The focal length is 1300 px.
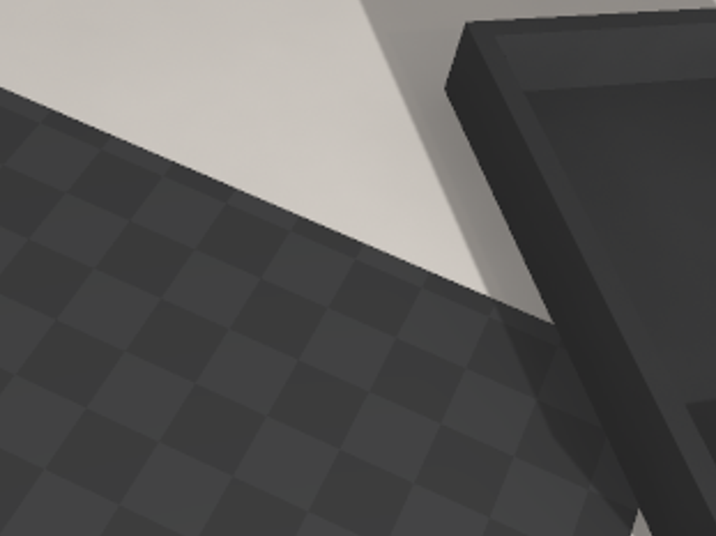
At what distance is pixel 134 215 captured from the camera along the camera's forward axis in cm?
33.7

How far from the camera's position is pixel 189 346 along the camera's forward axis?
31.3cm

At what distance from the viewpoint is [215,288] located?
1.069ft

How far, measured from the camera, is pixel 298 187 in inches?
13.98

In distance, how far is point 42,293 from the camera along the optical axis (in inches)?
12.39

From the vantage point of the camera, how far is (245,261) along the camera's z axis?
1.095 ft

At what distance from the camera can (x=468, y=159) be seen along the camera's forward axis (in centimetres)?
37.5
